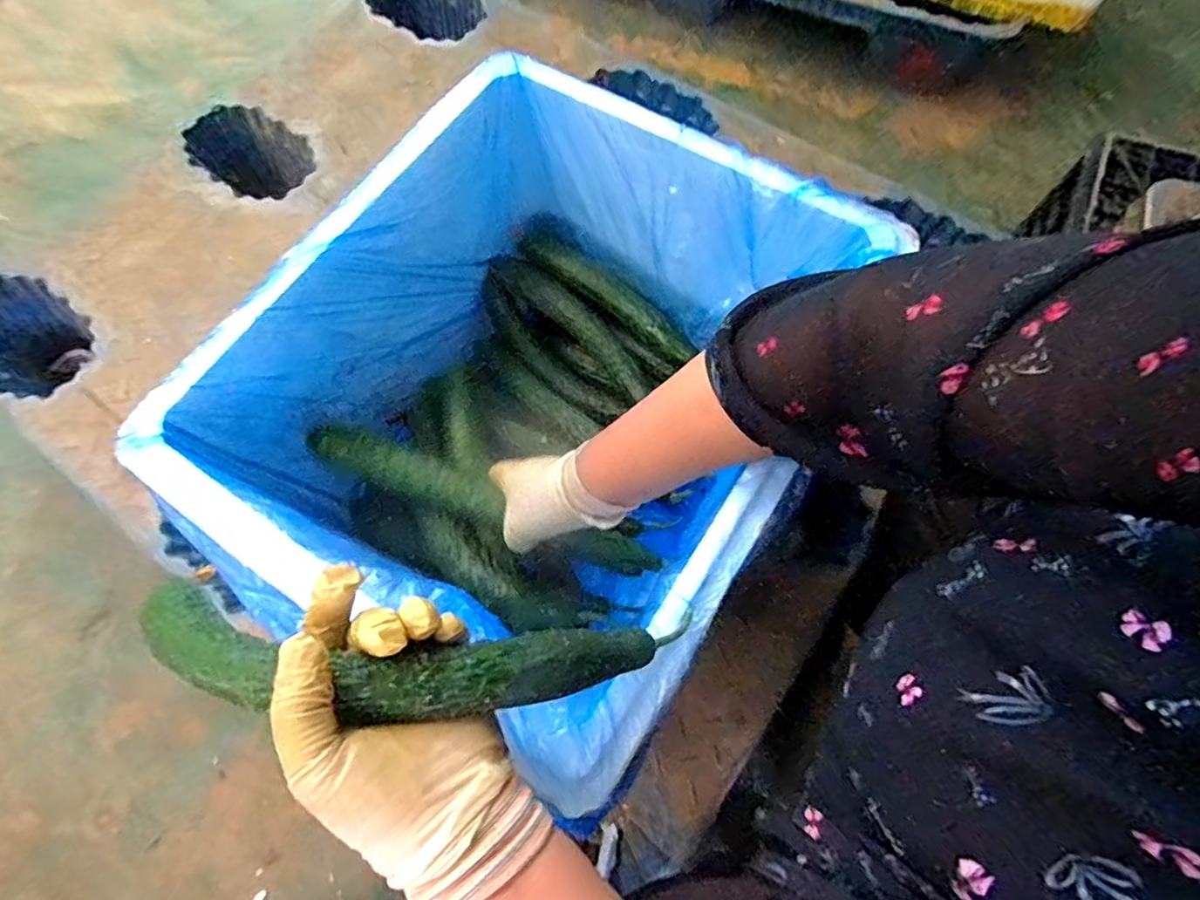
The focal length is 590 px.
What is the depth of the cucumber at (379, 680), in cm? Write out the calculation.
Opposite edges: (138, 616), (655, 656)
Real size ~ 25.4 cm
Size in the image = sqrt((655 - 138)**2 + (656 - 616)**2) = 519 px
Depth = focal length * real size / size in the image = 590 * 25.4 / 519 = 28.9 cm
